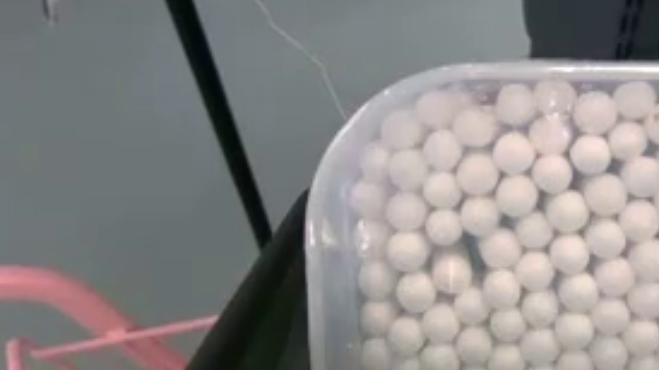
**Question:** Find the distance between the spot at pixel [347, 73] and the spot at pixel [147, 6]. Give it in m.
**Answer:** A string stretched from the spot at pixel [347, 73] to the spot at pixel [147, 6] would measure 0.59 meters.

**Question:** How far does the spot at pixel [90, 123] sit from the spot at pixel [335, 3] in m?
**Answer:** Between the spot at pixel [335, 3] and the spot at pixel [90, 123], the distance is 0.68 meters.

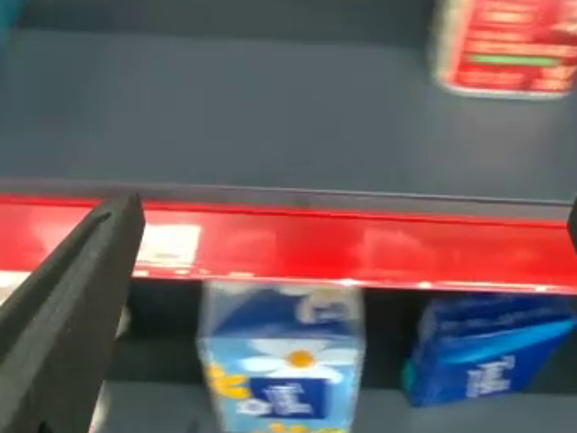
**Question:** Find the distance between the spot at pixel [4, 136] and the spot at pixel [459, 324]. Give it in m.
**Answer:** A string stretched from the spot at pixel [4, 136] to the spot at pixel [459, 324] would measure 0.41 meters.

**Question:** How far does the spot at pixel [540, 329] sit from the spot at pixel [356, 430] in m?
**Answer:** Between the spot at pixel [356, 430] and the spot at pixel [540, 329], the distance is 0.22 meters.

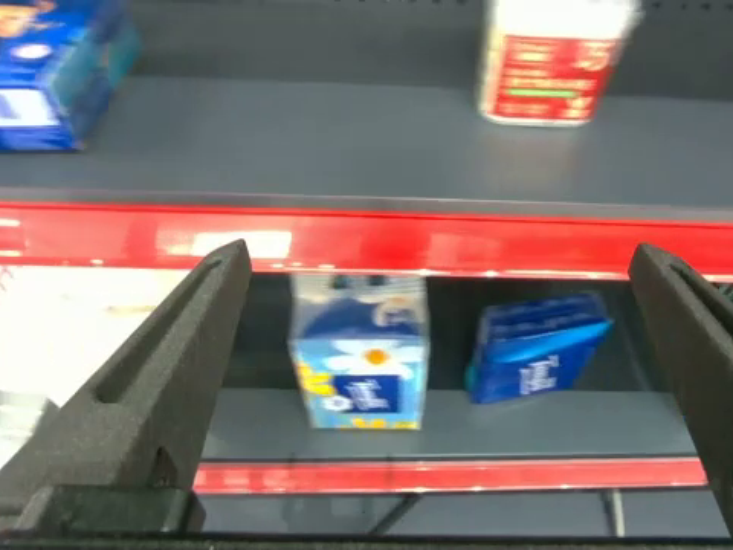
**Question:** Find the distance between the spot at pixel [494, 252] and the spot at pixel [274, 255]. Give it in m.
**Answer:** A string stretched from the spot at pixel [494, 252] to the spot at pixel [274, 255] would measure 0.13 meters.

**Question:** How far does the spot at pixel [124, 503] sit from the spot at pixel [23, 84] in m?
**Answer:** Between the spot at pixel [23, 84] and the spot at pixel [124, 503], the distance is 0.31 meters.

